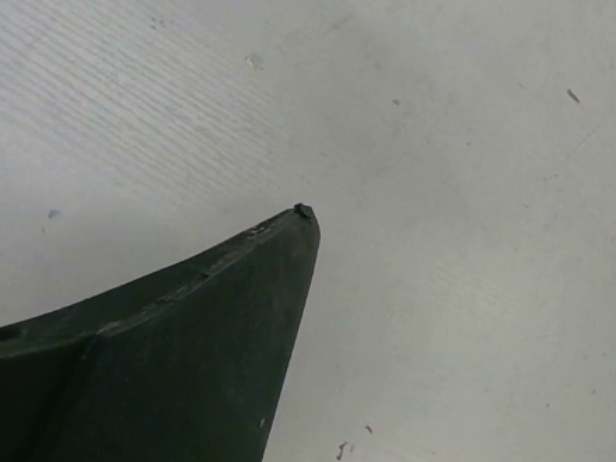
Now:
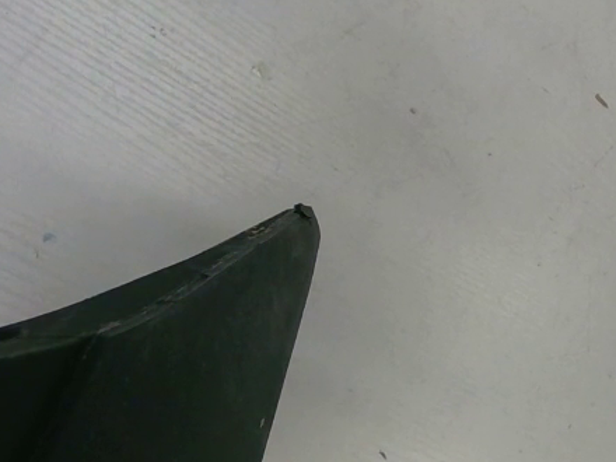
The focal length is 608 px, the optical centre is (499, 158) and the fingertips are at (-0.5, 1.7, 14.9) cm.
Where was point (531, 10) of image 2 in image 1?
[506, 9]
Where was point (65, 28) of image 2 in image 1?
[71, 18]
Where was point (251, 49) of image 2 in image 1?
[244, 41]
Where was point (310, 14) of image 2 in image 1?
[299, 9]
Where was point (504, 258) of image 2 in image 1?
[483, 243]
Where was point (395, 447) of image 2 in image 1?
[380, 422]
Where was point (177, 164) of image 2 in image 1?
[175, 147]
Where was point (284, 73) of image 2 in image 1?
[276, 64]
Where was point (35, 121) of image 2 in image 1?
[43, 104]
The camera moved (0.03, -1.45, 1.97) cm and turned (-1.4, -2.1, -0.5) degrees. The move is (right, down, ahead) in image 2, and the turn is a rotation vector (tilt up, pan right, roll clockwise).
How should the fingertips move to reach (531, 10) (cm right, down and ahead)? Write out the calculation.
In image 1: (506, 9)
Lens distortion: small
Without the rotation = (506, 9) rotated by (1.4, 2.1, 0.5) degrees = (530, -7)
Shift in y = -7 - 10 = -17 px
Pixels from centre = -7 - 158 = -165 px
Depth = (focal length · move down - pixels from centre · move ahead) / shift = (608 · (-1.45) - (-165) · 1.97) / (-17) = (-881.6 - (-325.05)) / (-17) = -556.55 / (-17) = 32.7 cm
Right of the camera = (x - centre x) · depth / focal length = (531 - 499) · 32.7 / 608 = 1.7 cm
Down from the camera = (y - centre y) · depth / focal length = (10 - 158) · 32.7 / 608 = -8.0 cm
From the fingertips = (right, down, depth) - fingertips = (1.7, -8.0, 32.7) - (-0.5, 1.7, 14.9) = (2.2, -9.7, 17.8) cm
Would closing now pinch that exact spot? no
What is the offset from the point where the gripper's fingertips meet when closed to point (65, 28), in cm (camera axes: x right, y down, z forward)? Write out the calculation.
In image 1: (71, 18)
Lens distortion: small
Without the rotation = (71, 18) rotated by (1.4, 2.1, 0.5) degrees = (102, 2)
Shift in x = 102 - 65 = 37 px
Pixels from centre = 102 - 499 = -397 px
Depth = (focal length · move right - pixels from centre · move ahead) / shift = (608 · 0.03 - (-397) · 1.97) / 37 = (18.24 - (-782.09)) / 37 = 800.33 / 37 = 21.6 cm
Right of the camera ≈ -15.7 cm
Down from the camera ≈ -4.7 cm
From the fingertips = (right, down, depth) - fingertips = (-15.7, -4.7, 21.6) - (-0.5, 1.7, 14.9) = (-15.2, -6.4, 6.7) cm
Would closing now pinch that exact spot? no
